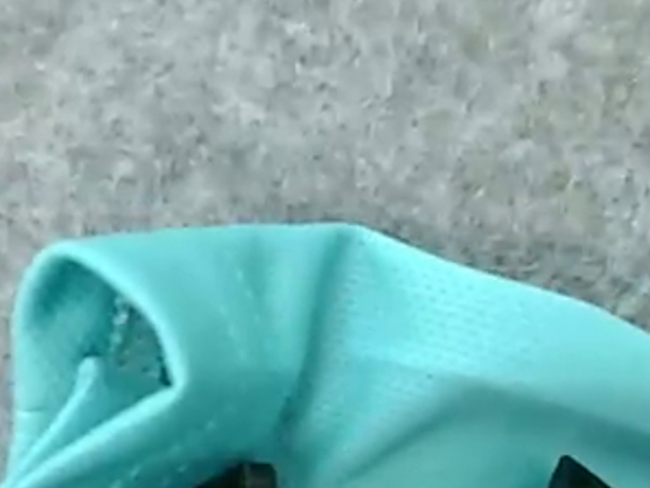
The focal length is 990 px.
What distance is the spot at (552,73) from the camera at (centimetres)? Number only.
13.8
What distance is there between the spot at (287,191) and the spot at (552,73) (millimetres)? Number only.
39
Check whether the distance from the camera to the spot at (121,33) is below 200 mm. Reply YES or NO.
YES.
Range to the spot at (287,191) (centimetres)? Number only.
13.5
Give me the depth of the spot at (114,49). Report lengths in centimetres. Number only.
13.3
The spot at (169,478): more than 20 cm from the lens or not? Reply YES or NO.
NO.
